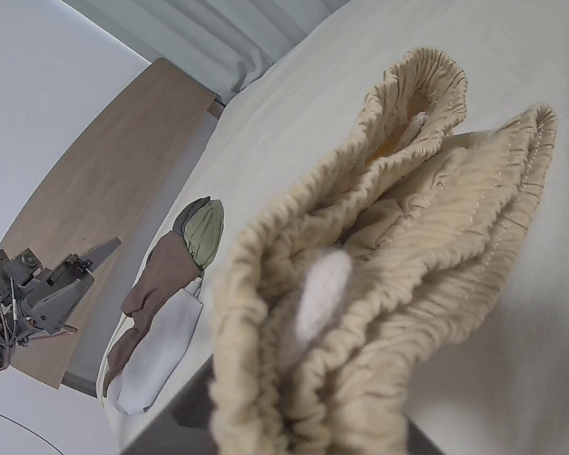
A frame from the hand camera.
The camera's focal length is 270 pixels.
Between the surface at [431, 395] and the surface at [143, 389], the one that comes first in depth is the surface at [431, 395].
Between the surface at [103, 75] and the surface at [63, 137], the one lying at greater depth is the surface at [103, 75].
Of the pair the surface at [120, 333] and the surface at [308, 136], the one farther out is the surface at [120, 333].
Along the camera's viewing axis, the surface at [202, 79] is 121.8 centimeters out.
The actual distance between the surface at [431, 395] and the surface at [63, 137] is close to 132.5 centimeters.
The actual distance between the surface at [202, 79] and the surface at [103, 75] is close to 51.4 centimeters.
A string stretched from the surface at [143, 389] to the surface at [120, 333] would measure 36.9 centimeters.
